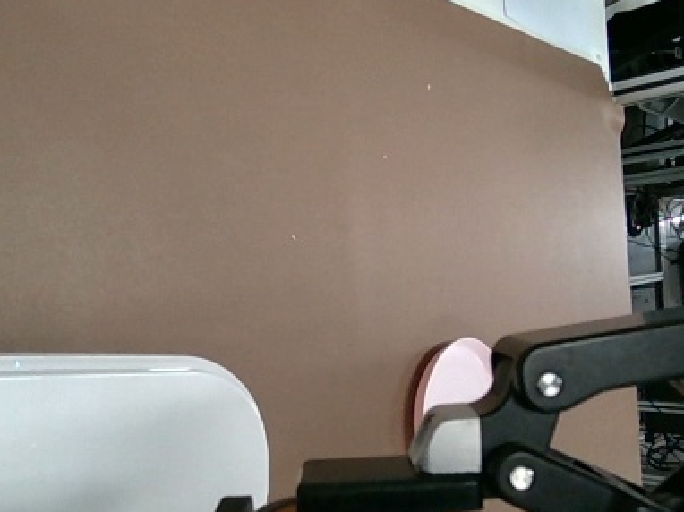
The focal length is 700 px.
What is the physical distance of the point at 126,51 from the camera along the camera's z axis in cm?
52.6

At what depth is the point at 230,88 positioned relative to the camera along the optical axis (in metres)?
0.597

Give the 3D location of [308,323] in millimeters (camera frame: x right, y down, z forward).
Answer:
(-30, 63, 642)

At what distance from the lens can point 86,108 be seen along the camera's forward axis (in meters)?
0.498

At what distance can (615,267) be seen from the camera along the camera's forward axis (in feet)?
3.963

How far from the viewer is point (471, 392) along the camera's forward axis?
80.9 cm

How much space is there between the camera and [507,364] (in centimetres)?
14.3

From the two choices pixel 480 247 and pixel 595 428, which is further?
pixel 595 428

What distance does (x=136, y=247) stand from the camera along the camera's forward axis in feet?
1.699

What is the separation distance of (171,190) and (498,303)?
1.645 ft

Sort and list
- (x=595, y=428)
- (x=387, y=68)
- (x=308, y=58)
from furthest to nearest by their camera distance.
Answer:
(x=595, y=428) > (x=387, y=68) > (x=308, y=58)

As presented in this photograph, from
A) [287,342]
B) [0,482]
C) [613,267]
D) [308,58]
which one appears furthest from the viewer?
[613,267]

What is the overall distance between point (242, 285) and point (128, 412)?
0.260 meters

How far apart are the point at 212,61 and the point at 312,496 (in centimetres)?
50.5

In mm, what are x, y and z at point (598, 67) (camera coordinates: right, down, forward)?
(450, -329, 1213)

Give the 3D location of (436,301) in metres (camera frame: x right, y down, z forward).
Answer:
(0.109, 0.053, 0.795)

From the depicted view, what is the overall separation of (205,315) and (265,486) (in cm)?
19.8

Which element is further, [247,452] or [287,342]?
[287,342]

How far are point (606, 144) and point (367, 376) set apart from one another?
2.474 feet

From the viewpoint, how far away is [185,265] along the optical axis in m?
0.547

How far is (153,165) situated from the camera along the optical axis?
0.535 meters

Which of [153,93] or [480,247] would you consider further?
[480,247]

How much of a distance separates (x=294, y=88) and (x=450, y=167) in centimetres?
25.9
